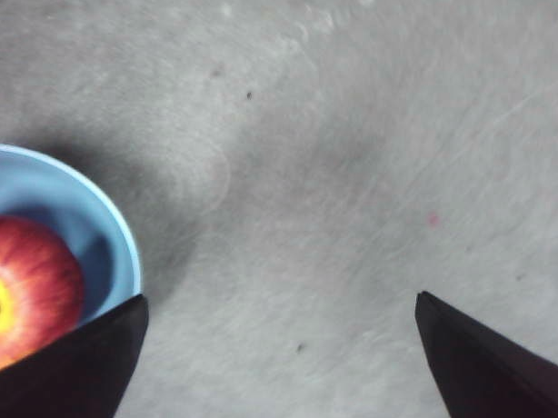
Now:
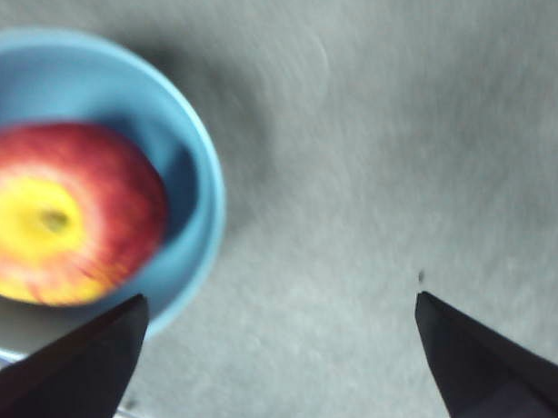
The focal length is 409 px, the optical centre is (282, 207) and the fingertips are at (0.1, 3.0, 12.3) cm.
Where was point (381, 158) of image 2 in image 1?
[270, 248]
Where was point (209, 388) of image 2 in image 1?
out of view
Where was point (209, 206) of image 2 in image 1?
[125, 285]
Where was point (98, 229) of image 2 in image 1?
[25, 314]
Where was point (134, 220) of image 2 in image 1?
[59, 304]
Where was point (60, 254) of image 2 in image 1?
out of view
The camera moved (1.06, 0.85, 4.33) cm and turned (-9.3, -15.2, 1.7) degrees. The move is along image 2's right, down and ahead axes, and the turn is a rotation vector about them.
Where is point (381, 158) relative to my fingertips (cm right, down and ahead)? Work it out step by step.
Same point in image 1: (270, 248)
Lens distortion: small
Corrected for the turn = (270, 248) rotated by (9.3, 15.2, -1.7) degrees = (381, 180)
Disparity in y = 180 - 158 = 22 px
Pixels from centre = 180 - 207 = -27 px
Depth = (focal length * move down - pixels from centre * move ahead) / disparity = (409 * 0.85 - (-27) * 4.33) / 22 = (347.65 - (-116.91)) / 22 = 464.56 / 22 = 21.1 cm
Right of the camera = (x - centre x) * depth / focal length = (381 - 282) * 21.1 / 409 = 5.1 cm
Down from the camera = (y - centre y) * depth / focal length = (158 - 207) * 21.1 / 409 = -2.5 cm
Offset = (right, down, depth) - fingertips = (5.1, -2.5, 21.1) - (0.1, 3.0, 12.3) = (5.0, -5.5, 8.8) cm
Between the fingers? no
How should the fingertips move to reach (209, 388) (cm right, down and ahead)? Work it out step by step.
Same point in image 1: out of view, so can't triangulate
Depth by eye: about 21.4 cm
Right of the camera = (x - centre x) * depth / focal length = (209 - 282) * 21.4 / 409 = -3.8 cm
Down from the camera = (y - centre y) * depth / focal length = (388 - 207) * 21.4 / 409 = 9.5 cm
Offset = (right, down, depth) - fingertips = (-3.8, 9.5, 21.4) - (0.1, 3.0, 12.3) = (-3.9, 6.5, 9.1) cm
Between the fingers? no
